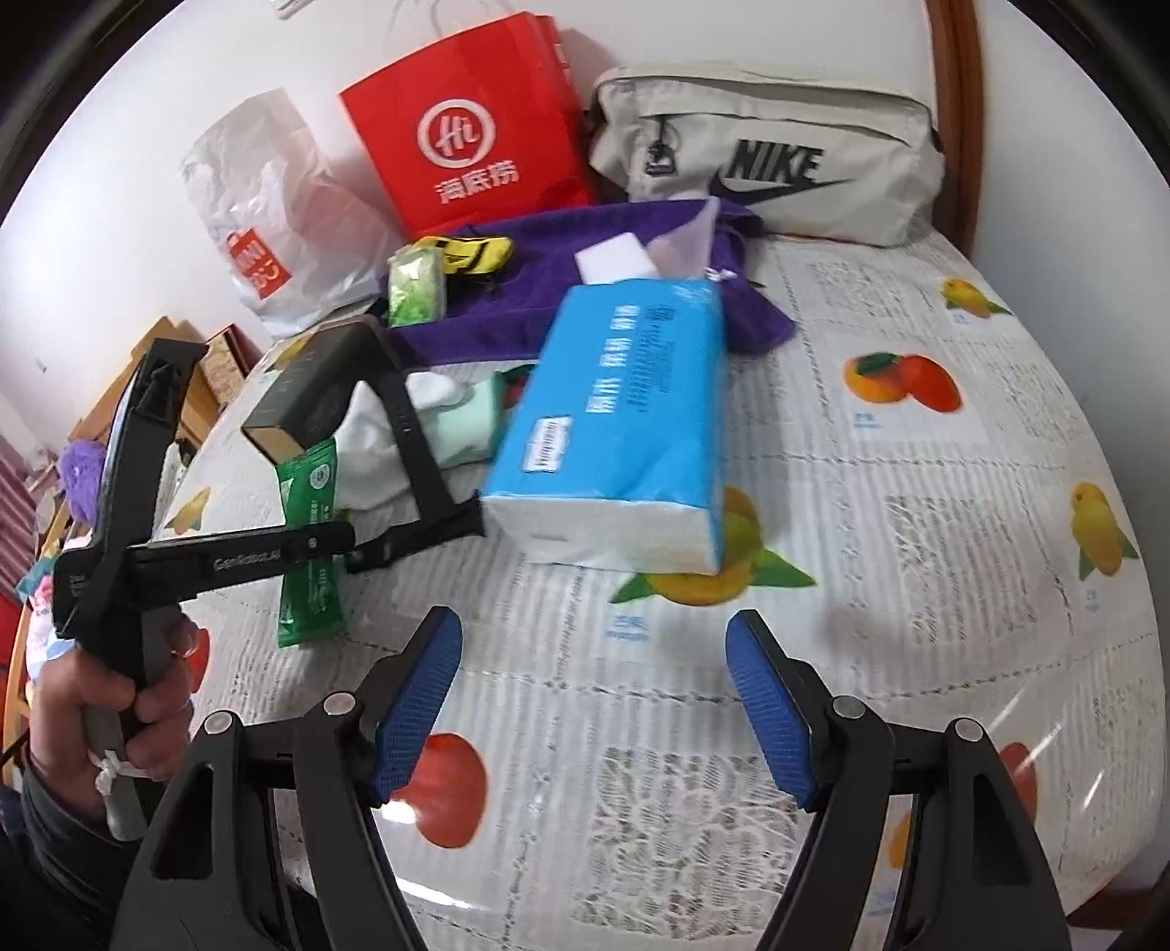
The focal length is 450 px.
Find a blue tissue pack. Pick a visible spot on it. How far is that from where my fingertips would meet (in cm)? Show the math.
Where the fingertips would meet: at (598, 622), depth: about 12.9 cm
Blue tissue pack: at (607, 473), depth: about 16.2 cm
Forward = object depth - fingertip depth = 16.2 - 12.9 = 3.3 cm
Right of the fingertips: about 0.4 cm
Down from the fingertips: about -4.5 cm
Total distance = sqrt(forward^2 + right^2 + down^2) = sqrt(3.3^2 + 0.4^2 + (-4.5)^2) = 5.6 cm
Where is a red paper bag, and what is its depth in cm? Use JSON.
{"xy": [469, 126], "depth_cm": 33.6}
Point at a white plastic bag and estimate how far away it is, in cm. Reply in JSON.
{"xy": [306, 249], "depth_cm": 37.8}
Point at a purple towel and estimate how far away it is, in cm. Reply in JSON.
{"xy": [502, 318], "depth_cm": 28.9}
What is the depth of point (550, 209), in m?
0.422
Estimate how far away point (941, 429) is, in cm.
19.9
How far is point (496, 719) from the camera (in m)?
0.172
